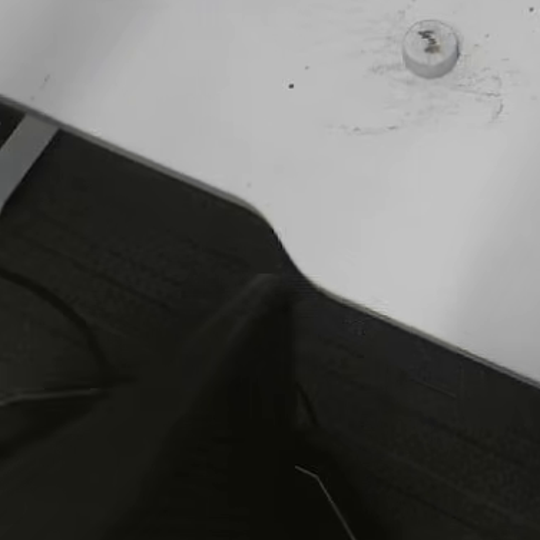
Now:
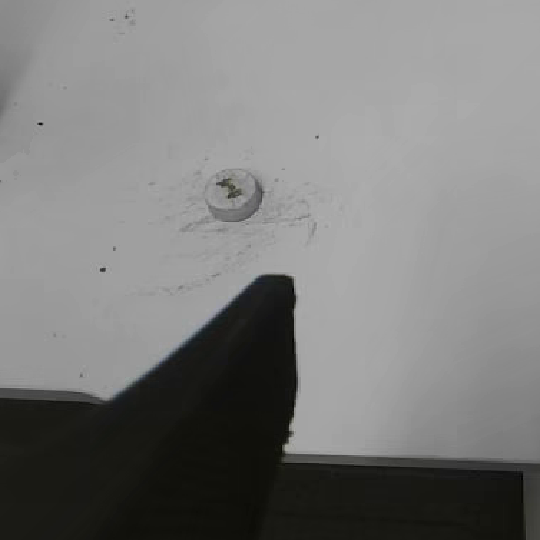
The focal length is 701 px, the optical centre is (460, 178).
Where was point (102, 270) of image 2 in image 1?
[289, 86]
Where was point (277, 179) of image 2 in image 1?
[477, 45]
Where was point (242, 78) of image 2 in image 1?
out of view
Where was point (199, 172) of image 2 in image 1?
[403, 12]
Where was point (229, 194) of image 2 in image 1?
[428, 48]
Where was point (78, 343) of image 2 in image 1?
[253, 151]
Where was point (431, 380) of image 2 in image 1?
out of view
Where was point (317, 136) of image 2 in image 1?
[531, 10]
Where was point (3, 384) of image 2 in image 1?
[180, 167]
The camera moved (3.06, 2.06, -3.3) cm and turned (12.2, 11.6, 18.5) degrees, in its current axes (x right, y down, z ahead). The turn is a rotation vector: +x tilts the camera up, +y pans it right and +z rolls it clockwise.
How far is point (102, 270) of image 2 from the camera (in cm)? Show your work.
Match in image 1: (289, 86)
Lens distortion: small
Corrected for the turn = (289, 86) rotated by (-12.2, -11.6, -18.5) degrees = (132, 321)
Shift in y = 321 − 270 = 51 px
Pixels from centre = 321 − 178 = 143 px
Depth = (focal length × move down − pixels from centre × move ahead) ÷ shift = (701 × 2.06 − 143 × (-3.3)) ÷ 51 = (1444.06 − (-471.9)) ÷ 51 = 1915.96 ÷ 51 = 37.6 cm
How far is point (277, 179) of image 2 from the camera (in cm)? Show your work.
Match in image 1: (477, 45)
Lens distortion: small
Corrected for the turn = (477, 45) rotated by (-12.2, -11.6, -18.5) degrees = (317, 217)
Shift in x = 317 − 277 = 40 px
Pixels from centre = 317 − 460 = -143 px
Depth = (focal length × move right − pixels from centre × move ahead) ÷ shift = (701 × 3.06 − (-143) × (-3.3)) ÷ 40 = (2145.06 − 471.9) ÷ 40 = 1673.16 ÷ 40 = 41.8 cm
